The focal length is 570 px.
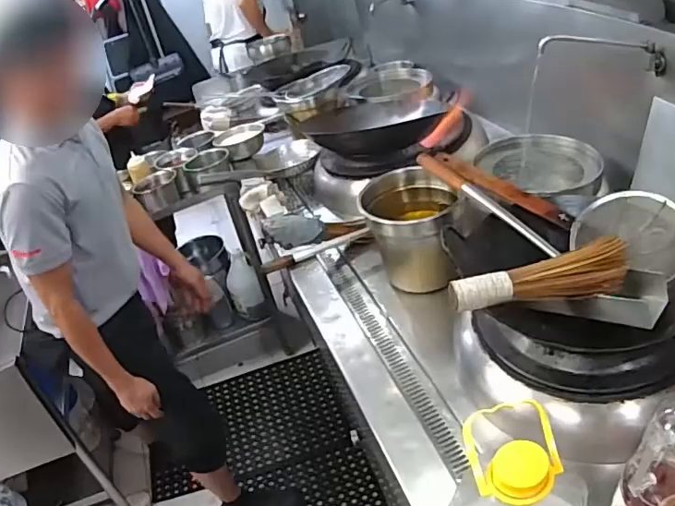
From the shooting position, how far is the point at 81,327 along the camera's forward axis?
113.0 cm

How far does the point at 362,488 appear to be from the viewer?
1.716m

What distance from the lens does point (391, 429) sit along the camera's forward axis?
0.888 m

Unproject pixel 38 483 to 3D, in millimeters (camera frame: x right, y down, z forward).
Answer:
(-1076, 786, 1722)

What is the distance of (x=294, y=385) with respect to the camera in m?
2.093

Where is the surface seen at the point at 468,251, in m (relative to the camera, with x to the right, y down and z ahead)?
(0.230, -0.005, 0.994)

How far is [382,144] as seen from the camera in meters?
1.574

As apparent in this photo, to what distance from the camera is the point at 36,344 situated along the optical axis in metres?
1.402

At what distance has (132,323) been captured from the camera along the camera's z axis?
1394 mm

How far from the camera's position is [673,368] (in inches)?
30.83

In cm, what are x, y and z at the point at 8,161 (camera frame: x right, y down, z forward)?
(-64.2, -20.6, 99.0)

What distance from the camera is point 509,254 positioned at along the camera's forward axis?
1.109 m
